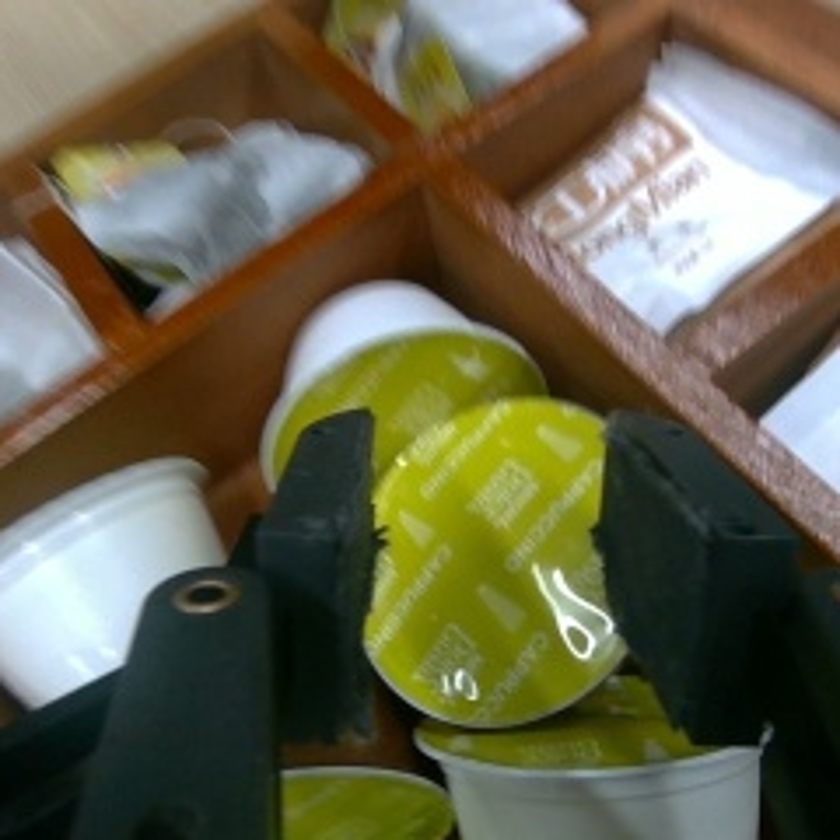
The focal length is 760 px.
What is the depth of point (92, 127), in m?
0.164
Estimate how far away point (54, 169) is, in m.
0.161
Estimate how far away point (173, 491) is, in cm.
13.4
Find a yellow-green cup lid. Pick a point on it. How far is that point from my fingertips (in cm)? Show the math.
Where the fingertips would meet: pixel (482, 463), depth ~ 11.2 cm
Yellow-green cup lid: pixel (491, 642), depth ~ 10.5 cm
Ahead = object depth - fingertip depth = 10.5 - 11.2 = -0.7 cm
Right of the fingertips ~ 0.1 cm
Down from the fingertips ~ 2.4 cm
Straight-line distance = sqrt(ahead**2 + right**2 + down**2) = sqrt((-0.7)**2 + 0.1**2 + 2.4**2) = 2.5 cm
